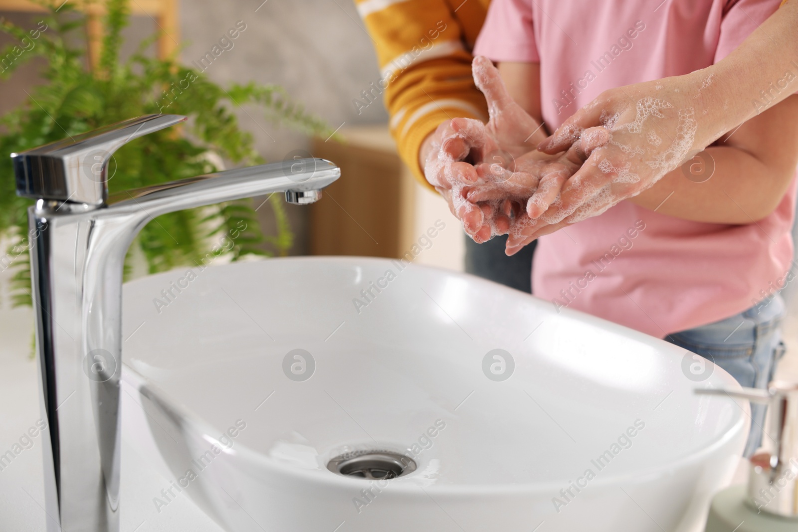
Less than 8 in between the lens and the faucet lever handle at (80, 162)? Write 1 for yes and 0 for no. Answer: 0
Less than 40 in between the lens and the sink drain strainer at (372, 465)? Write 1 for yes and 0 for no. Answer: 1
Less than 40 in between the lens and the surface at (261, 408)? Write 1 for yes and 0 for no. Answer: 1
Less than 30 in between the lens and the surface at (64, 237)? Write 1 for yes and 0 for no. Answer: 1
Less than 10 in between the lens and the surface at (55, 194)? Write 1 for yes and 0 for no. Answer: 0
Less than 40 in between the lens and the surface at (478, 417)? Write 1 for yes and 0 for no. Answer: 1
